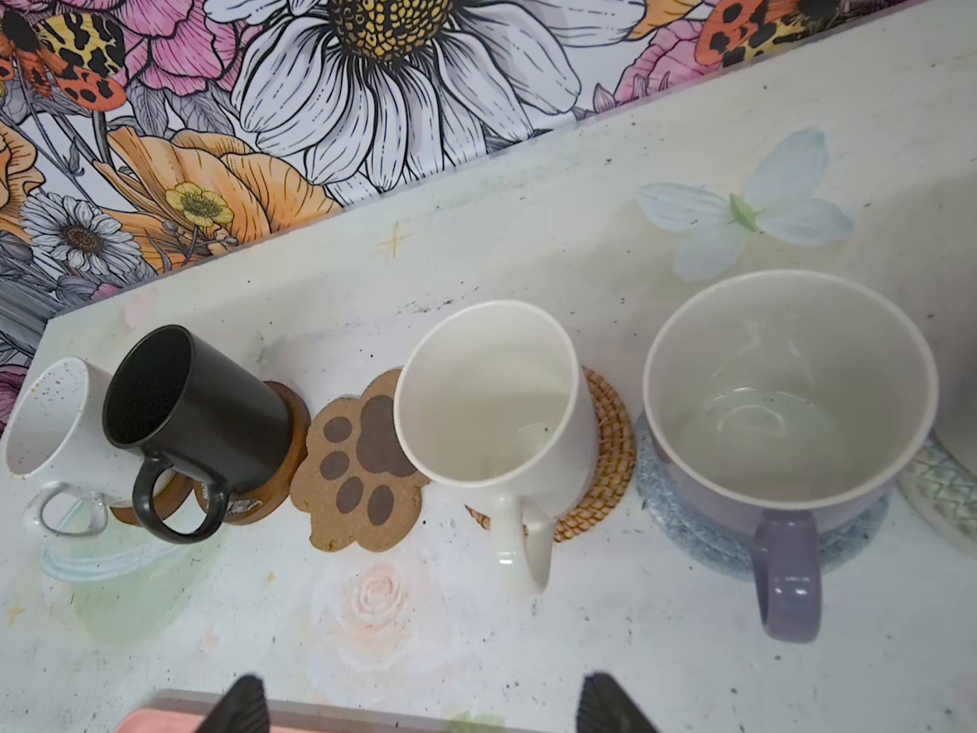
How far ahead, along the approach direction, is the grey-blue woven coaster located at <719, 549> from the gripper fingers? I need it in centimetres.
13.0 cm.
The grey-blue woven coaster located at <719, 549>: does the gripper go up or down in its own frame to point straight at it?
Down.
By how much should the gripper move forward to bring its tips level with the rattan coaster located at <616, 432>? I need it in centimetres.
19.2 cm.
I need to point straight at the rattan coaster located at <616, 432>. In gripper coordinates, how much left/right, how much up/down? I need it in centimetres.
Right: 11.2 cm, then down: 5.8 cm.
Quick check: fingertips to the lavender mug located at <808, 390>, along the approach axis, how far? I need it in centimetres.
15.1 cm.
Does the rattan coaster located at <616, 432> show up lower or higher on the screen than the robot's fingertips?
Higher.
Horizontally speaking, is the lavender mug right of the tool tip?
Yes.
